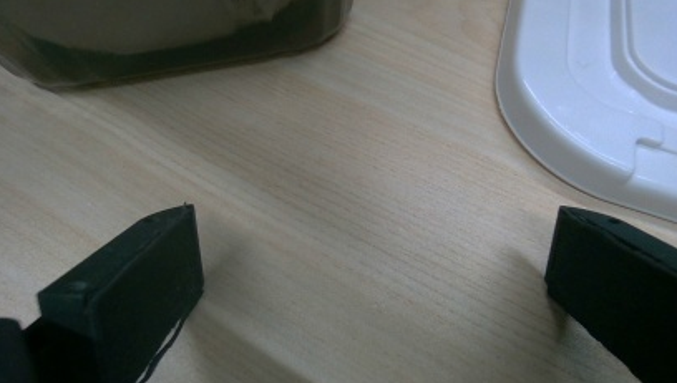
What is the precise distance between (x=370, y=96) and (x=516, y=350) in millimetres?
88

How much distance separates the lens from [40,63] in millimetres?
111

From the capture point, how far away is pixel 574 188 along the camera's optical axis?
0.359 feet

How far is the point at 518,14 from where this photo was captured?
13.2cm

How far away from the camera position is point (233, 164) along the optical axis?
114 mm

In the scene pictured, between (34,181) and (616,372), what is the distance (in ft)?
0.560

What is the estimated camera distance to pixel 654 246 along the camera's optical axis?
6.2 cm

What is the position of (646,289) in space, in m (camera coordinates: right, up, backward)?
(0.052, -0.017, -0.060)

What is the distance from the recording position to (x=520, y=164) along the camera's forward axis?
0.113 meters

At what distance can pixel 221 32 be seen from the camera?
117 millimetres

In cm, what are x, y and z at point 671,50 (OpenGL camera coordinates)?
(11.3, 4.8, -12.1)

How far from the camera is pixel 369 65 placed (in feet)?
0.438

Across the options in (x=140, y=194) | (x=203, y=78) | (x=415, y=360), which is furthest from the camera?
(x=203, y=78)

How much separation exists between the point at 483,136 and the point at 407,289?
2.27 inches

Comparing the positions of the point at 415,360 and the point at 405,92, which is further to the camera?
the point at 405,92

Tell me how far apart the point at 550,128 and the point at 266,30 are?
9.5 centimetres

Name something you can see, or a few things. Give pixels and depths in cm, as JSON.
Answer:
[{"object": "lid", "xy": [589, 95], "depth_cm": 11.0}]

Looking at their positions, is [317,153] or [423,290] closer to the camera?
[423,290]
